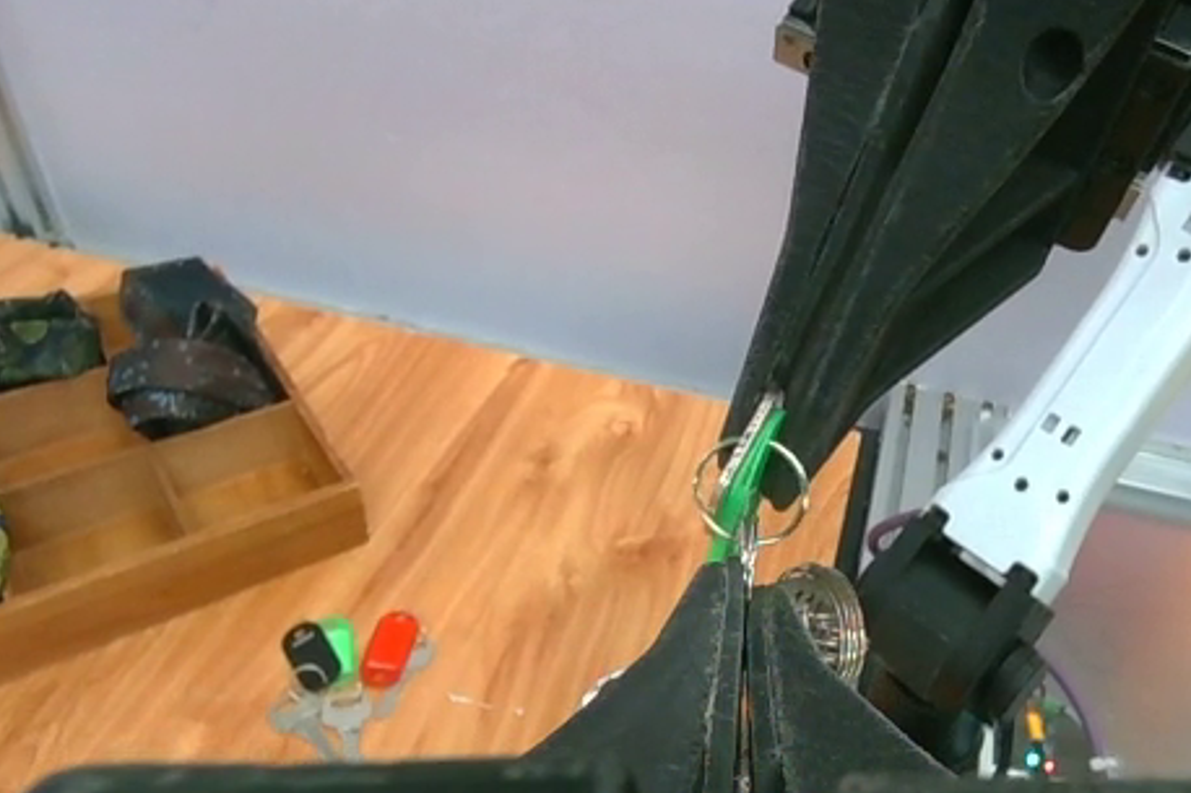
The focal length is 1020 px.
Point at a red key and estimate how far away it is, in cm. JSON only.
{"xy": [396, 638], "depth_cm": 55.3}
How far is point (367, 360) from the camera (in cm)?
73.3
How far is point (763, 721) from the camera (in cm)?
9.1
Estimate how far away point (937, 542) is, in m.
0.46
